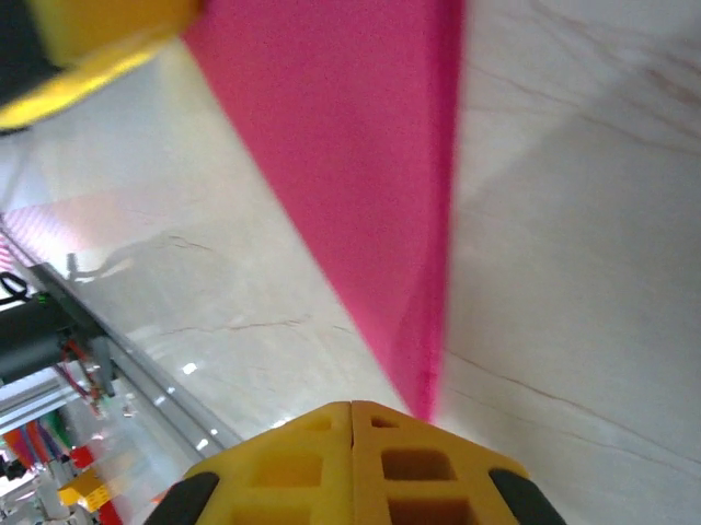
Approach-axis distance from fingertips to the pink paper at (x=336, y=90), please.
2.5 centimeters.
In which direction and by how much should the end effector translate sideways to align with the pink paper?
Left: 0.3 centimeters.
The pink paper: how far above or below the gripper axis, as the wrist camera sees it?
Up: 6.6 centimeters.
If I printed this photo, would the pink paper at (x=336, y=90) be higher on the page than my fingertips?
Yes.
